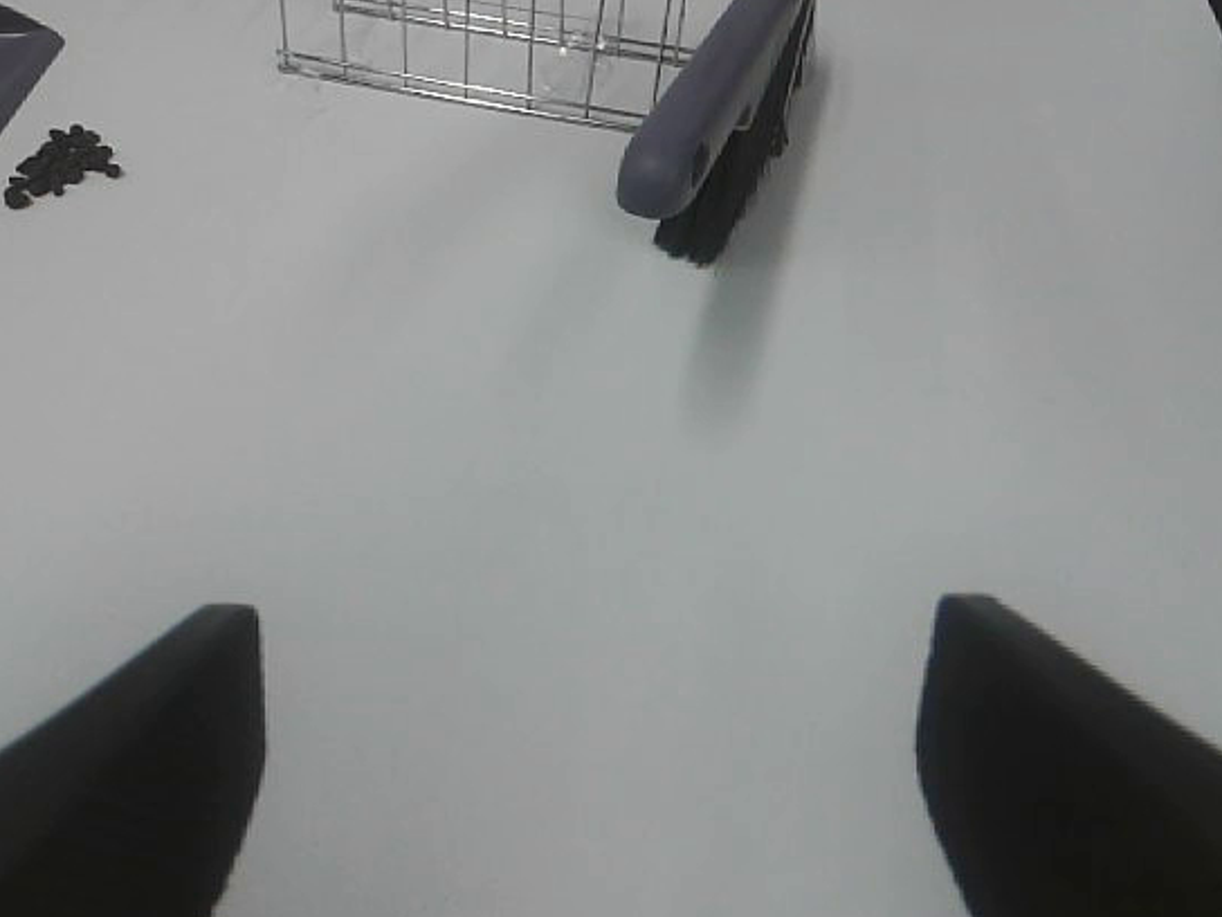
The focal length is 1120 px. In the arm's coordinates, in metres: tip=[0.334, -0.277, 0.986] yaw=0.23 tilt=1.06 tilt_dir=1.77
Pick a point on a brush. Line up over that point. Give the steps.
Brush: at (724, 102)
Spot straight below the gripper: below the image
Error right in the image ≈ 0.069 m
Error up in the image ≈ 0.312 m
Image right, in the arm's axes = (cos(yaw), sin(yaw)) = (cos(0.23), sin(0.23)) = (0.974, 0.228)
Image up, in the arm's axes = (-sin(yaw), cos(yaw)) = (-0.228, 0.974)
Move = error right * image right + error up * image up = 0.069 * (0.974, 0.228) + 0.312 * (-0.228, 0.974) = (-0.004, 0.320) m
Target = tip + move = (0.334, -0.277) + (-0.004, 0.320) = (0.330, 0.043) m
Distance to move = sqrt((-0.004)^2 + 0.320^2) = 0.320 m
Already lined up (within 0.02 m)? 0.320 >= 0.02, so no
